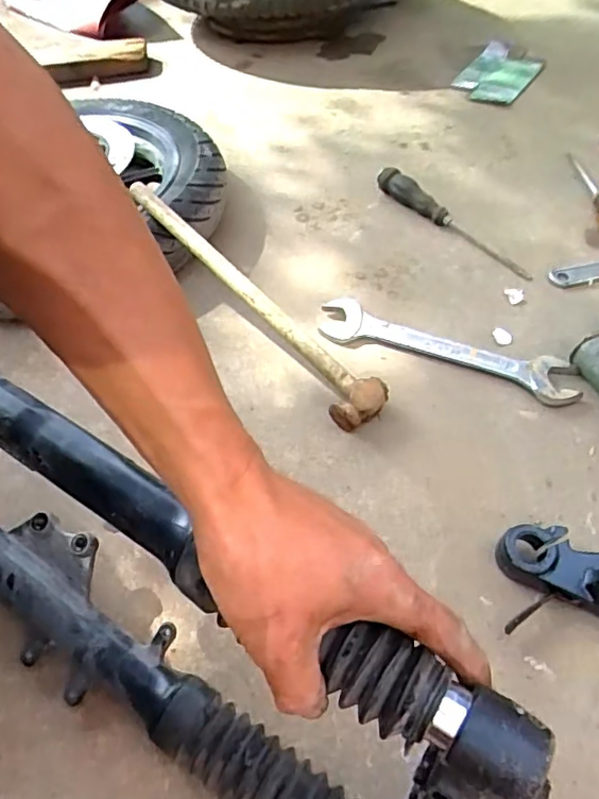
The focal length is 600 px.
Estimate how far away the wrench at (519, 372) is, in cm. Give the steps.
Edge pixels: (326, 314), (578, 390)
Physical size parallel to the image plane ≈ 28.4 cm
Size in the image = √((578 − 326)² + (390 − 314)²) = 263 px
Distance = focal length × physical size / size in the image = 600 × 28.4 / 263 = 64.8 cm
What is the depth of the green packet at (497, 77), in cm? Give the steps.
Edge pixels: (451, 85), (544, 63)
Physical size parallel to the image plane ≈ 16.2 cm
Size in the image = √((544 − 451)² + (85 − 63)²) = 96 px
Distance = focal length × physical size / size in the image = 600 × 16.2 / 96 = 101.2 cm
